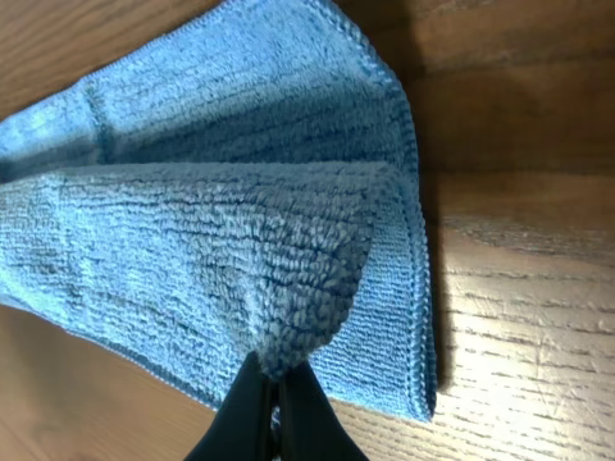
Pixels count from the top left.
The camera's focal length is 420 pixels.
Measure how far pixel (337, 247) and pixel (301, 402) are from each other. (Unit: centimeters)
About 3.3 centimetres
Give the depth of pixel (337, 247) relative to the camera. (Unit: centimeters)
About 9.0 centimetres
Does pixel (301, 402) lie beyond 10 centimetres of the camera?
No
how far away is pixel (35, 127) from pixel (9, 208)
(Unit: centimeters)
About 5.5 centimetres
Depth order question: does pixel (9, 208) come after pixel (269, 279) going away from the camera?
Yes
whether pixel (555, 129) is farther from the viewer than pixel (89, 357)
No
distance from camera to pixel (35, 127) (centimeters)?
About 22.3 centimetres
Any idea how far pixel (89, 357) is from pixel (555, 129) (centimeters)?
About 30.0 centimetres
